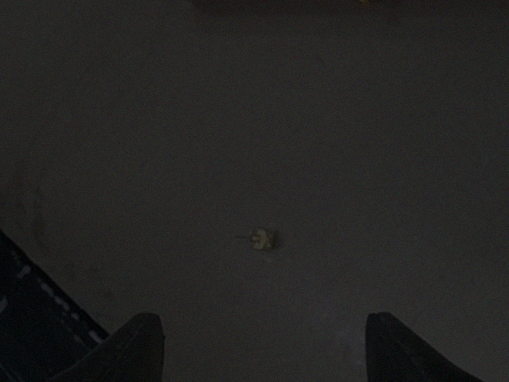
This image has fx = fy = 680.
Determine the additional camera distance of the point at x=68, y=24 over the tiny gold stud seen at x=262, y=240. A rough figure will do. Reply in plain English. Something like 98 millimeters.
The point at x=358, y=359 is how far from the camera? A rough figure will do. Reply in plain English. Its depth is about 293 millimeters.
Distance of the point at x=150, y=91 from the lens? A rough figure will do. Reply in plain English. The depth is 380 millimeters.
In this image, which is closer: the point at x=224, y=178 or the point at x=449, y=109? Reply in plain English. The point at x=449, y=109, I think.
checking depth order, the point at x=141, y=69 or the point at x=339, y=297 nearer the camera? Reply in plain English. Pretty sure it's the point at x=339, y=297.
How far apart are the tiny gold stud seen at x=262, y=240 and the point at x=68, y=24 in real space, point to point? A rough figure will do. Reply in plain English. 196 millimeters or so.
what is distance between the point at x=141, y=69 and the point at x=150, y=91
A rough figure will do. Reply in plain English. Roughly 15 millimeters.
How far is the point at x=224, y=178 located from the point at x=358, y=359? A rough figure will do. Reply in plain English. approx 112 millimeters
